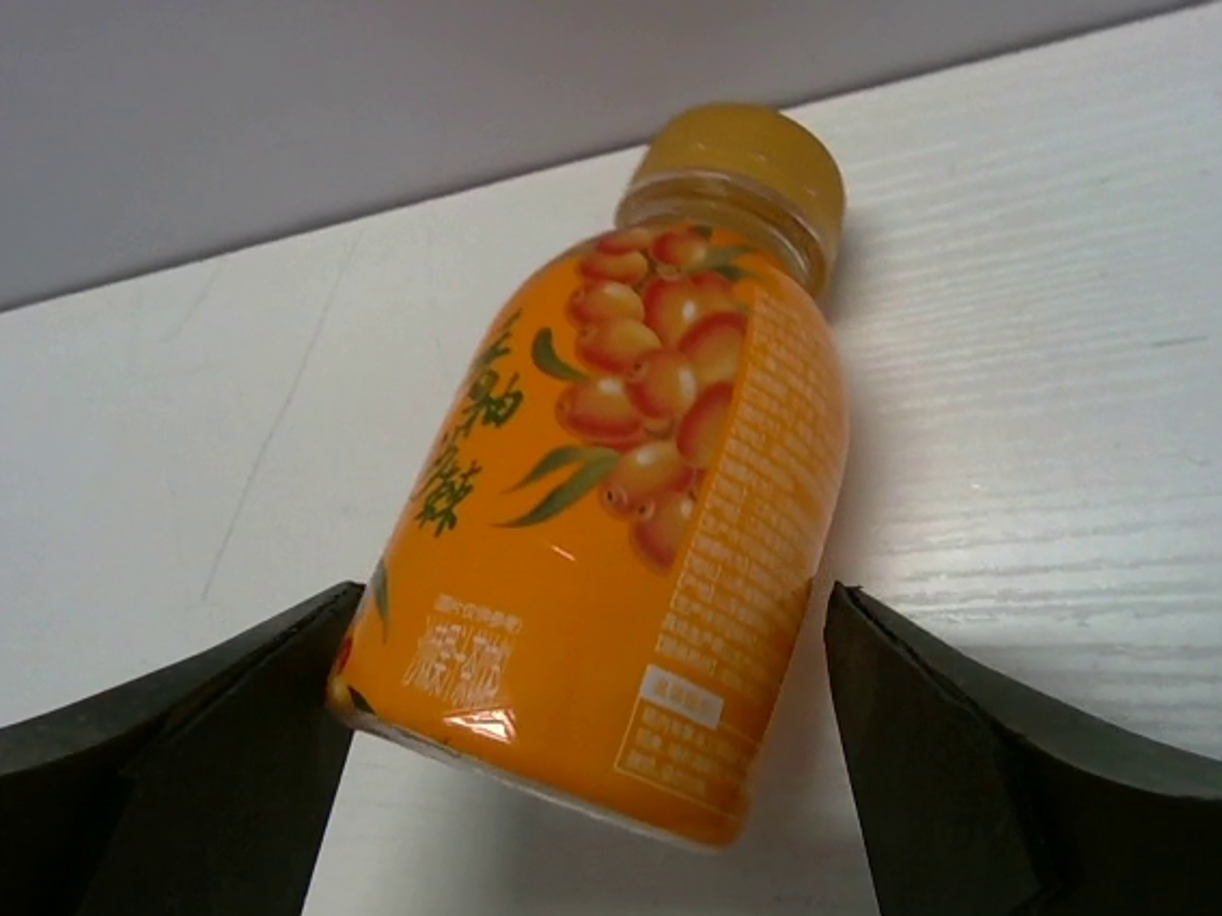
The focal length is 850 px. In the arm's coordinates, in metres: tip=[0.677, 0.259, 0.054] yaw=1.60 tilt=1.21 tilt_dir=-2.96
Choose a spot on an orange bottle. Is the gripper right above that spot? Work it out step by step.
Orange bottle: pixel (634, 544)
Where the gripper would land: (598, 606)
Gap right in the image: about 0.024 m
Gap up in the image: about -0.001 m
Image right, in the arm's axes = (cos(yaw), sin(yaw)) = (cos(1.60), sin(1.60)) = (-0.029, 1.000)
Image up, in the arm's axes = (-sin(yaw), cos(yaw)) = (-1.000, -0.029)
Move = gap right * image right + gap up * image up = 0.024 * (-0.029, 1.000) + (-0.001) * (-1.000, -0.029) = (0.000, 0.024) m
Target = tip + move = (0.677, 0.259) + (0.000, 0.024) = (0.677, 0.283) m
Length of the move = sqrt(0.000^2 + 0.024^2) = 0.024 m
Lined up (within 0.02 m)? 0.024 >= 0.02, so no
